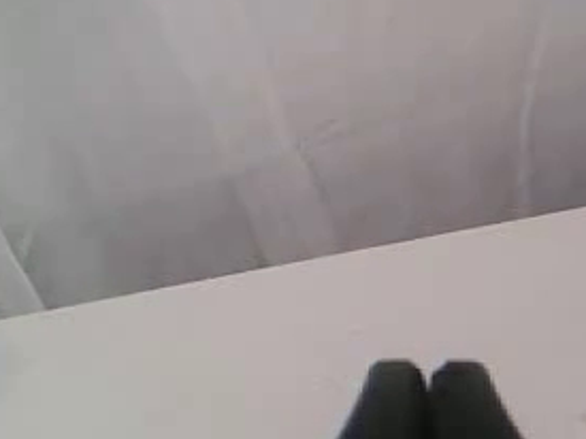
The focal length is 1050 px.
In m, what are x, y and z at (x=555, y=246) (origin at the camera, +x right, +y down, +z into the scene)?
(0.180, 0.019, 0.709)

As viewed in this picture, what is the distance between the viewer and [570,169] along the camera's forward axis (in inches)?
31.20

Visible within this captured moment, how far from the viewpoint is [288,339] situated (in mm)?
709

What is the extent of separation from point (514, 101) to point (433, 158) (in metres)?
0.079

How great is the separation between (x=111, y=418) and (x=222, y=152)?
9.40 inches

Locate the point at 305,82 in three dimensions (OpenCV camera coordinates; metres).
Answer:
(0.009, -0.104, 0.791)

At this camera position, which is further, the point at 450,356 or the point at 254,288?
the point at 254,288

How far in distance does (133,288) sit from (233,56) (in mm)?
242

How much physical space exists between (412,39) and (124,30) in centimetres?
21.5

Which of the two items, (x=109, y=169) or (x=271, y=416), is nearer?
(x=271, y=416)

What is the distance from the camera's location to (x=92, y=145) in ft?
2.807

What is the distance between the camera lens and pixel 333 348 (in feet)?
2.233

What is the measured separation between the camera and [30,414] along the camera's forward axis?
720 mm

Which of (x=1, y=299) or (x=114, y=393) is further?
(x=1, y=299)

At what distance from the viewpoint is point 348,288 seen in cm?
74.5

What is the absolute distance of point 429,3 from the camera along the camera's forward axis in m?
0.740

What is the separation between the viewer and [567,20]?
0.730 metres

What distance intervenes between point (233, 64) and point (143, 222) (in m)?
0.169

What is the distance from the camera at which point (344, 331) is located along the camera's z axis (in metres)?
0.695

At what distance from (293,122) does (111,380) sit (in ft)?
0.761

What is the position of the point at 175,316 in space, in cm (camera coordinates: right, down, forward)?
(-8.4, 7.0, 78.6)
